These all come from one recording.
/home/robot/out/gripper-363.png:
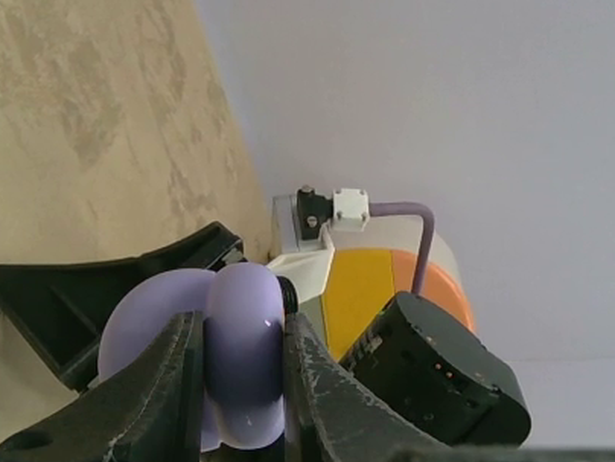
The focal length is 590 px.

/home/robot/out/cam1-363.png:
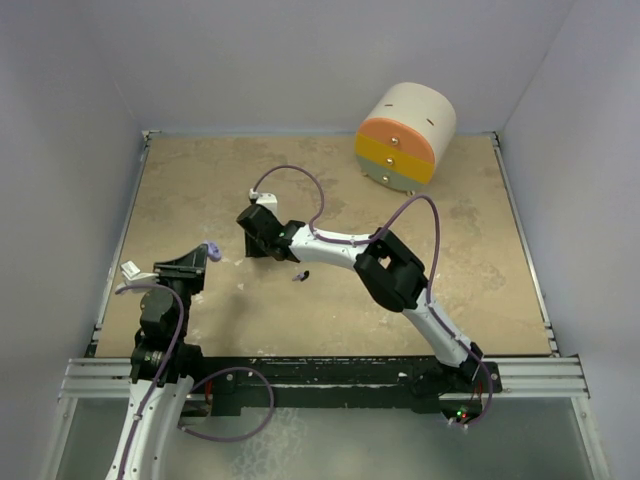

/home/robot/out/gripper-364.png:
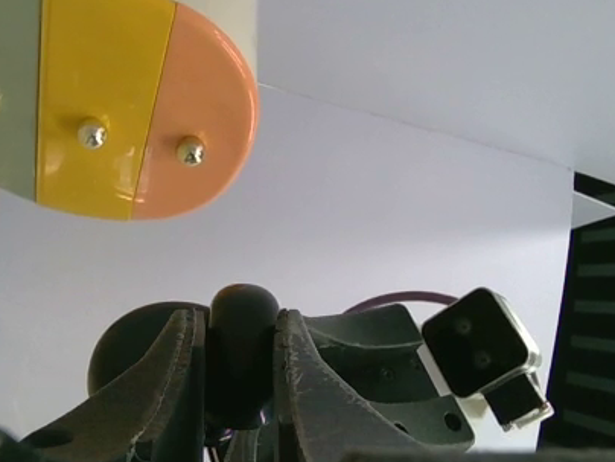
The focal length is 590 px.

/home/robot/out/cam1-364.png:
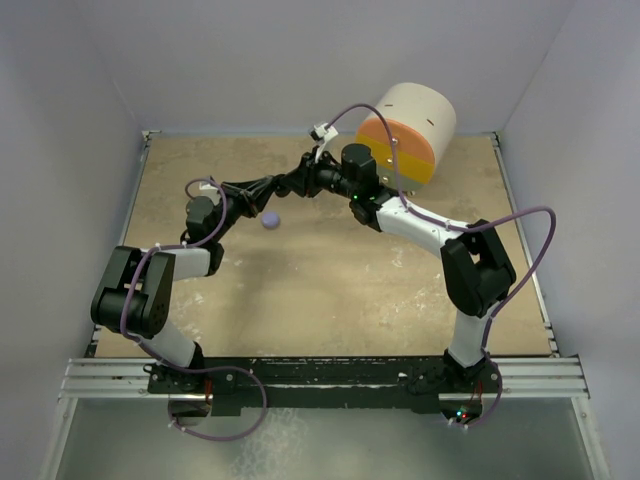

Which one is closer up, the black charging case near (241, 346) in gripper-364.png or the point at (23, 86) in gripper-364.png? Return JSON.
{"estimate": "black charging case near (241, 346) in gripper-364.png"}
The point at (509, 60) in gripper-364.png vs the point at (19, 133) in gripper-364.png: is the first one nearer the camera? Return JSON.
{"estimate": false}
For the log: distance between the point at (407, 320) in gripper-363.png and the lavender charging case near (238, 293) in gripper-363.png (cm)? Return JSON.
{"estimate_cm": 9.9}
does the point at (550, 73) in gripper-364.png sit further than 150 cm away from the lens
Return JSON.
{"estimate": false}
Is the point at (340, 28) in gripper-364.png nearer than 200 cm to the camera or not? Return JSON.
{"estimate": true}
